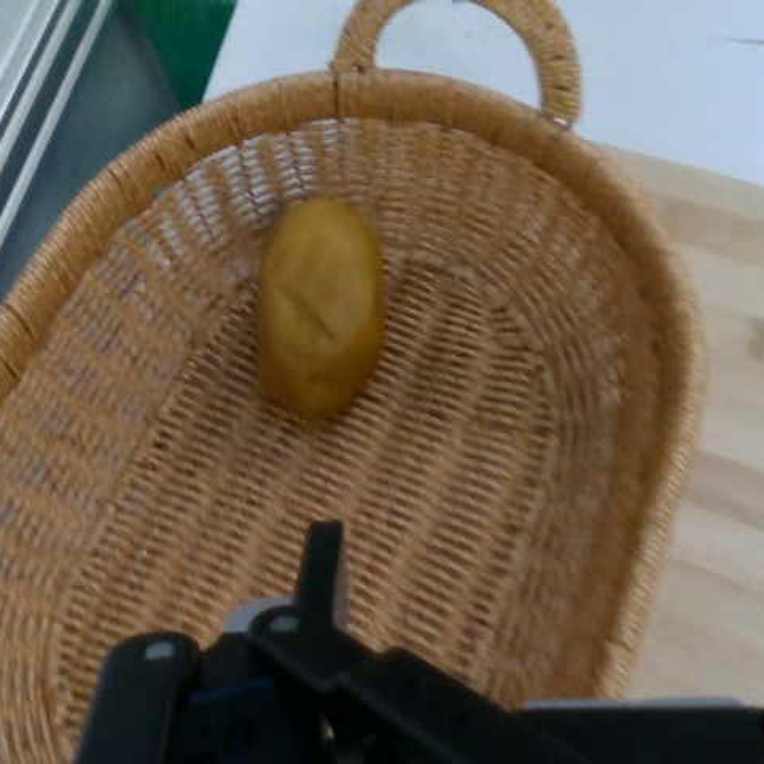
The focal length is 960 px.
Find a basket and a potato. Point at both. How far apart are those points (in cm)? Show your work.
Basket: pixel (101, 486), depth ~ 41.0 cm
Potato: pixel (320, 290), depth ~ 38.2 cm
Gap across the image ~ 12.4 cm
Depth gap = 41.0 - 38.2 = 2.8 cm
Straight-line distance = sqrt(gap across the image**2 + depth gap**2) = sqrt(12.4**2 + 2.8**2) = 12.7 cm
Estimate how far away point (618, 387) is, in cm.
39.2
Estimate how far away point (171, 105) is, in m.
0.858
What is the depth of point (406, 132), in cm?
42.7
